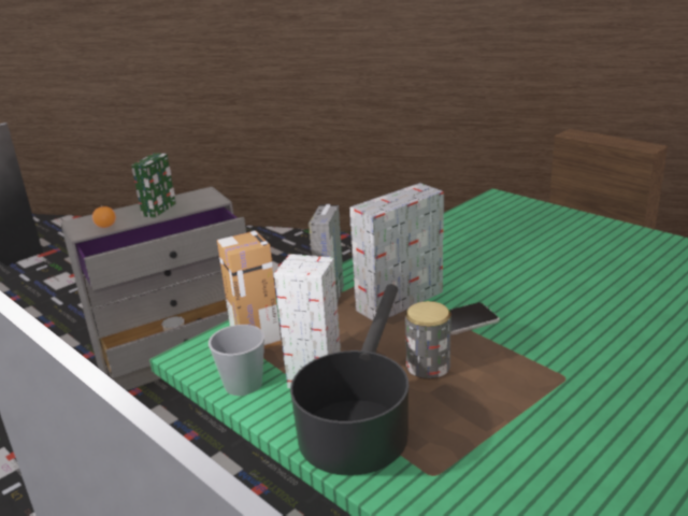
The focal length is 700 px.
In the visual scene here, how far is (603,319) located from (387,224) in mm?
441

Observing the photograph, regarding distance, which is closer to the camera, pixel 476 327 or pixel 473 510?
pixel 473 510

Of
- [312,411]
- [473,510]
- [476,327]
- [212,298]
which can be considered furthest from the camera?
[212,298]

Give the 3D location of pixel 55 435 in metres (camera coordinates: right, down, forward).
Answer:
(-0.367, 0.227, 0.895)

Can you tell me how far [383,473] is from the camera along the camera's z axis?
966 millimetres

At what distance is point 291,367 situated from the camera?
1.132 metres

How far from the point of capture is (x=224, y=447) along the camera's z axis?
2.433 m

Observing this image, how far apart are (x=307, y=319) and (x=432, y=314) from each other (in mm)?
204

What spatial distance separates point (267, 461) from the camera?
2.357 meters

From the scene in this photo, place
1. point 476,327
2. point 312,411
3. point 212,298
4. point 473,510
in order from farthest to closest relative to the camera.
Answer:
point 212,298, point 476,327, point 312,411, point 473,510

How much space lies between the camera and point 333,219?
1340 millimetres

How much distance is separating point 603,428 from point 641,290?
0.447m

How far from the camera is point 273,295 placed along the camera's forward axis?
1229 mm

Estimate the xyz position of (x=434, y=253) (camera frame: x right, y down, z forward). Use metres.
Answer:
(0.177, -0.009, 1.356)

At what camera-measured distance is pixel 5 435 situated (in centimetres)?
256.6

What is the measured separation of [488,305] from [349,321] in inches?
10.75

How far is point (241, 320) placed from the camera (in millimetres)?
1220

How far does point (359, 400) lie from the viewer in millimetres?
1108

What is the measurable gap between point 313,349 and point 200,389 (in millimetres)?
214

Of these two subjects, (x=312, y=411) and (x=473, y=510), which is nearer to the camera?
(x=473, y=510)

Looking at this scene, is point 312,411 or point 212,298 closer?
point 312,411

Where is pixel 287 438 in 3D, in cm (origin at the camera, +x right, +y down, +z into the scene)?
(-8.4, 27.0, 104.5)

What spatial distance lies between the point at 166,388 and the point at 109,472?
205.4cm
